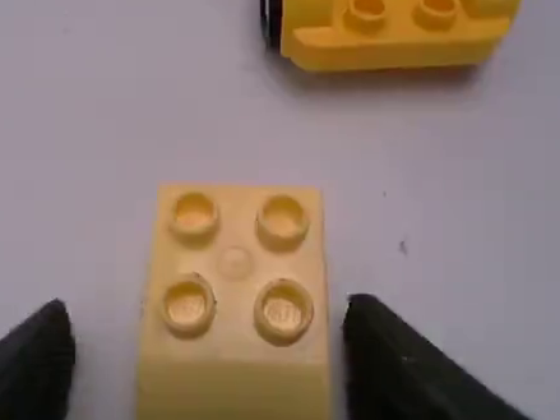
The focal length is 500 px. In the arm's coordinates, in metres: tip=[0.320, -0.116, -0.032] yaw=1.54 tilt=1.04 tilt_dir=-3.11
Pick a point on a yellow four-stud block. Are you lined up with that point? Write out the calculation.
Yellow four-stud block: pixel (236, 381)
Going straight down, the gripper lands at: (211, 324)
Offset right in the picture ≈ 0.005 m
Offset up in the picture ≈ -0.012 m
Picture right, in the arm's axes = (cos(yaw), sin(yaw)) = (cos(1.54), sin(1.54)) = (0.031, 1.000)
Picture up, in the arm's axes = (-sin(yaw), cos(yaw)) = (-1.000, 0.031)
Move = offset right × picture right + offset up × picture up = 0.005 × (0.031, 1.000) + (-0.012) × (-1.000, 0.031) = (0.012, 0.005) m
Goal = tip + move = (0.320, -0.116) + (0.012, 0.005) = (0.332, -0.111) m
Distance to move = √(0.012² + 0.005²) = 0.013 m
Lined up (within 0.02 m)? 0.013 < 0.02, so yes
